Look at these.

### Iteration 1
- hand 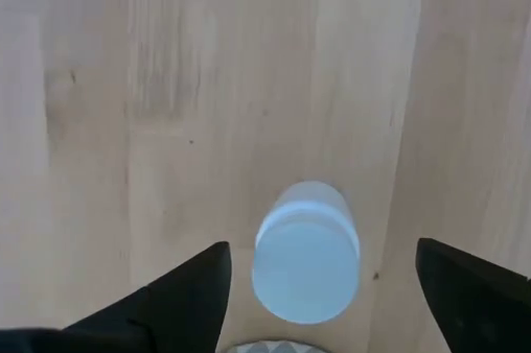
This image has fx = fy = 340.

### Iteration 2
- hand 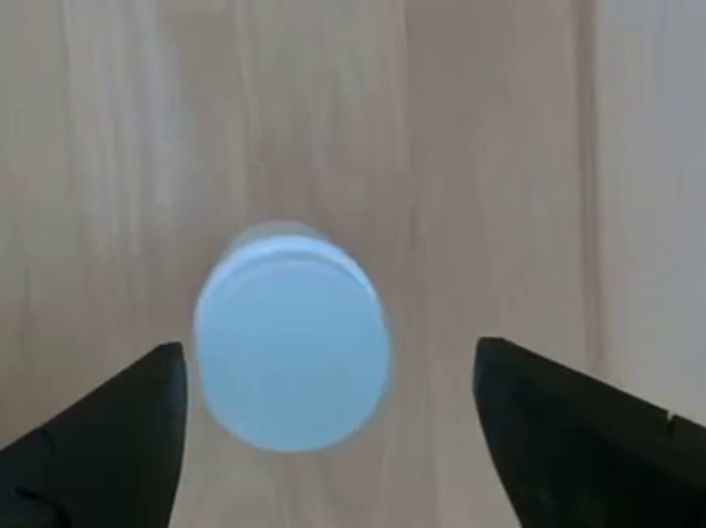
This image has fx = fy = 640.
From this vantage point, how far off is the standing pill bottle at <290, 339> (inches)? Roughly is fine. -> 4 inches
